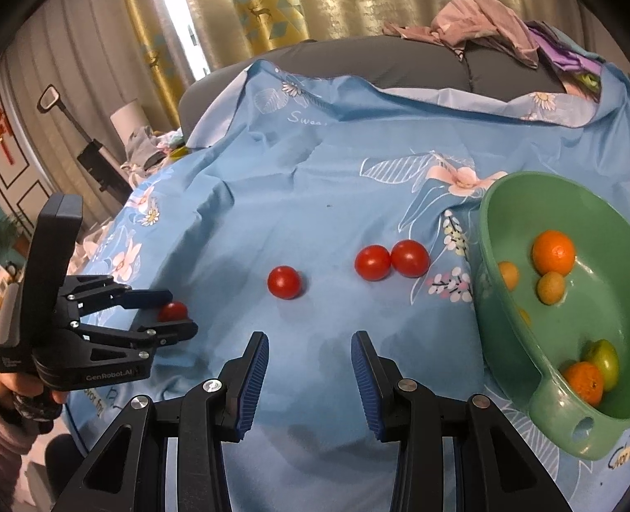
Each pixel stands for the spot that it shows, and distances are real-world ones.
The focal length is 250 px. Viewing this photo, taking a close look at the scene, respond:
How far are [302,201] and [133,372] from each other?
0.256 meters

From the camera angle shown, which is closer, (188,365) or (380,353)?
(380,353)

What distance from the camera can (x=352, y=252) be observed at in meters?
0.232

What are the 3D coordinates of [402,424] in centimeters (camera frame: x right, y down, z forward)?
(2.7, 5.1, 6.1)

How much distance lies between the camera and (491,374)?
4.34 inches

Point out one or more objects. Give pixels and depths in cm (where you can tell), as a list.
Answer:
- grey sofa (395, 64): 41.6 cm
- green fruit (605, 362)
- green bowl (502, 319): 9.6 cm

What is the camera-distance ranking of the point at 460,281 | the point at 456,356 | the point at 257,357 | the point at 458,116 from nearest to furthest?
the point at 257,357 < the point at 456,356 < the point at 460,281 < the point at 458,116

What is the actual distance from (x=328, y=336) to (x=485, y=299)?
0.113 m

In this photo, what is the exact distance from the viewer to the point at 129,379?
4.38 inches

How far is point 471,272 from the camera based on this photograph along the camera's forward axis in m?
0.154

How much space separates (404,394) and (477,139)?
0.440 metres

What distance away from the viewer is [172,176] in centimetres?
47.6

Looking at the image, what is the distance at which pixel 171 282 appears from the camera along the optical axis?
0.783ft

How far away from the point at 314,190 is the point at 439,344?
0.230m

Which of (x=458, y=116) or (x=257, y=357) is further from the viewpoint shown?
(x=458, y=116)

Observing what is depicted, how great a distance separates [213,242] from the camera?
29.4 centimetres

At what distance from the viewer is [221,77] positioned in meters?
0.524

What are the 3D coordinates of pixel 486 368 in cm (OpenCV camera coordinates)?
(10.2, 6.4, 11.4)
